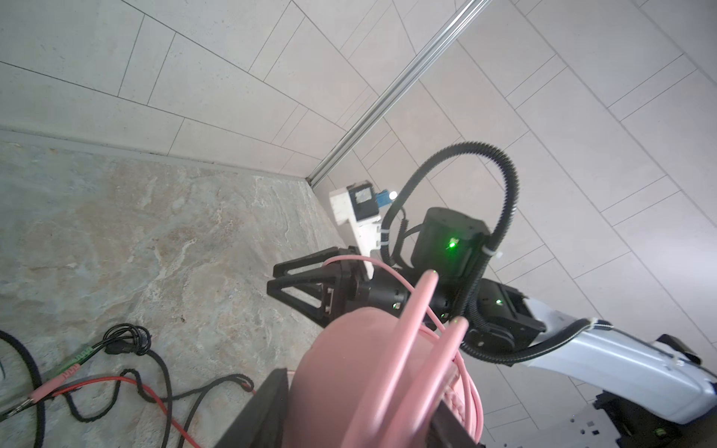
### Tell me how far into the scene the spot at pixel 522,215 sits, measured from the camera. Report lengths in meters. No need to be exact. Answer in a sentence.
The spot at pixel 522,215 has a depth from the camera of 0.64 meters.

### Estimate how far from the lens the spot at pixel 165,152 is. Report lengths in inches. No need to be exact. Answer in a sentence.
The spot at pixel 165,152 appears at a camera distance of 19 inches.

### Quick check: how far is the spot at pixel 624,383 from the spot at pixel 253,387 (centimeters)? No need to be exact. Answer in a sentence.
As the crow flies, the spot at pixel 624,383 to the spot at pixel 253,387 is 43 centimeters.

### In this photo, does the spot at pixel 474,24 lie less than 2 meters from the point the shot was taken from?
Yep

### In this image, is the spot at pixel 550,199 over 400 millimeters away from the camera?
Yep

